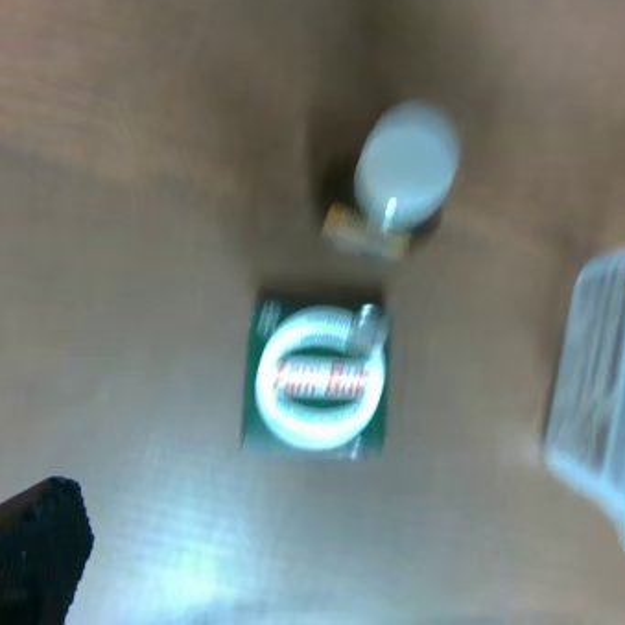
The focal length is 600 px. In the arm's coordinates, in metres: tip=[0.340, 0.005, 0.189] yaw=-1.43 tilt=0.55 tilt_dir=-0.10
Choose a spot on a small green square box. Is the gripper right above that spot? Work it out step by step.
Small green square box: at (318, 365)
Spot straight below the gripper: (295, 401)
Error right in the image ≈ 0.009 m
Error up in the image ≈ 0.016 m
Image right, in the arm's axes = (cos(yaw), sin(yaw)) = (cos(-1.43), sin(-1.43)) = (0.140, -0.990)
Image up, in the arm's axes = (-sin(yaw), cos(yaw)) = (0.990, 0.140)
Move = error right × image right + error up × image up = 0.009 × (0.140, -0.990) + 0.016 × (0.990, 0.140) = (0.017, -0.007) m
Goal = tip + move = (0.340, 0.005) + (0.017, -0.007) = (0.357, -0.002) m
Length of the move = √(0.017² + (-0.007)²) = 0.018 m
Lined up (within 0.02 m)? 0.018 < 0.02, so yes
